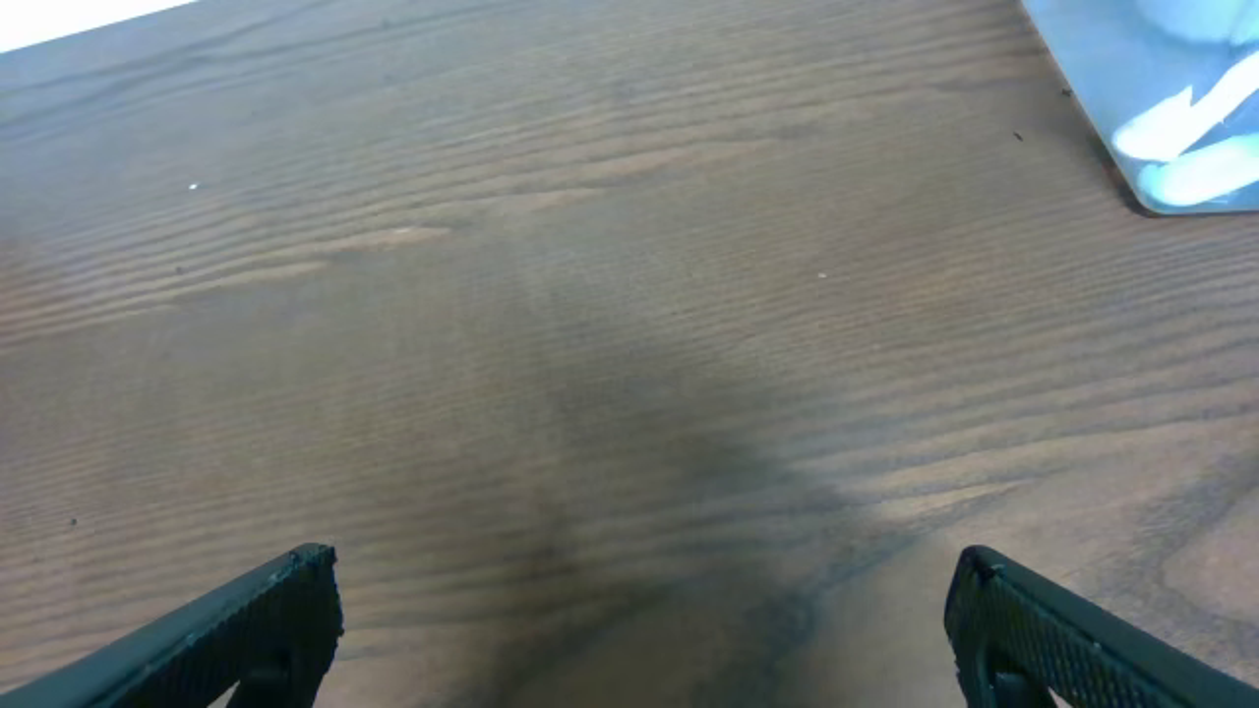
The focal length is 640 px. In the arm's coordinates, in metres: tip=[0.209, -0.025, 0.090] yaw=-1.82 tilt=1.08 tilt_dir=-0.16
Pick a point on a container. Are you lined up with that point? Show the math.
Container: at (1181, 118)
Going straight down, the gripper lands at: (683, 686)
Error right in the picture ~ 0.201 m
Error up in the picture ~ 0.191 m
Picture right, in the arm's axes = (cos(yaw), sin(yaw)) = (cos(-1.82), sin(-1.82)) = (-0.247, -0.969)
Picture up, in the arm's axes = (-sin(yaw), cos(yaw)) = (0.969, -0.247)
Move = error right * picture right + error up * picture up = 0.201 * (-0.247, -0.969) + 0.191 * (0.969, -0.247) = (0.135, -0.242) m
Target = tip + move = (0.209, -0.025) + (0.135, -0.242) = (0.344, -0.267) m
Length of the move = sqrt(0.135**2 + (-0.242)**2) = 0.277 m
Lined up (within 0.02 m)? 0.277 >= 0.02, so no
